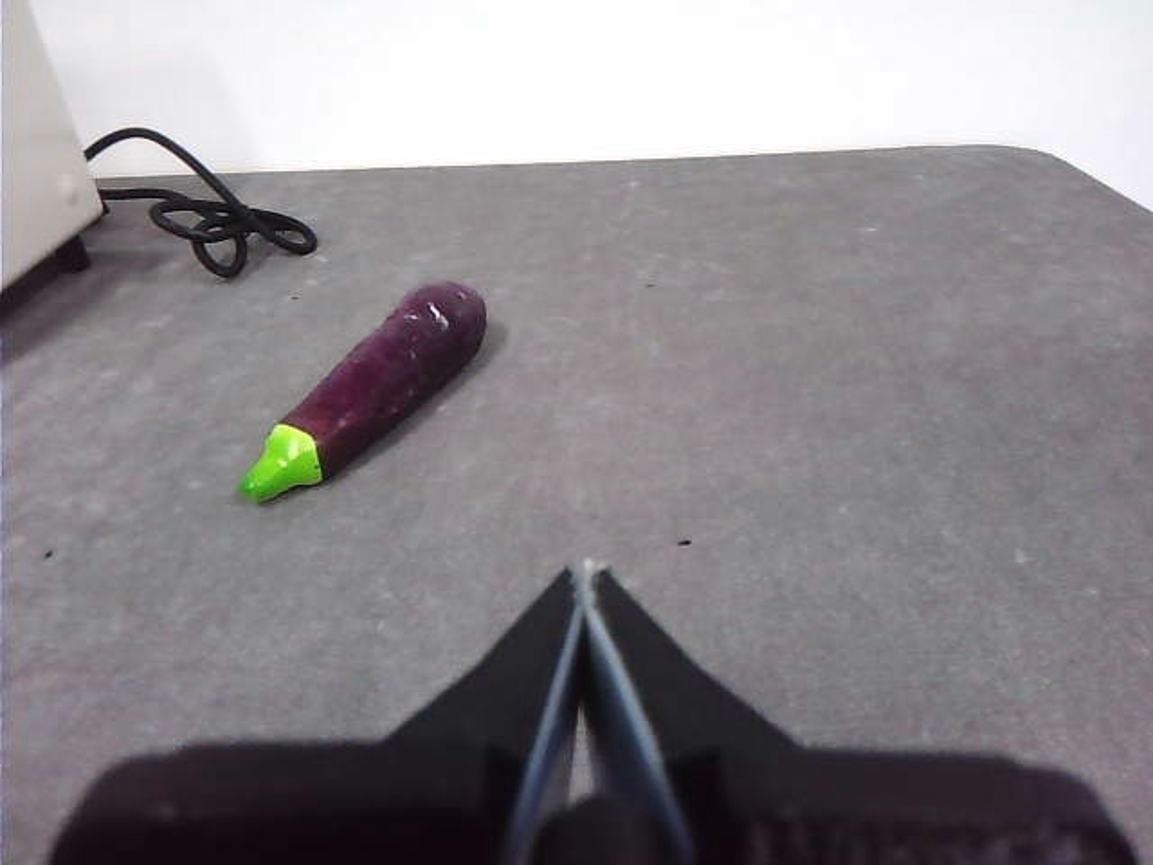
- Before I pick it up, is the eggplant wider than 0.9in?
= Yes.
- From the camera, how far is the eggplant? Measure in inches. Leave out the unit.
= 15.4
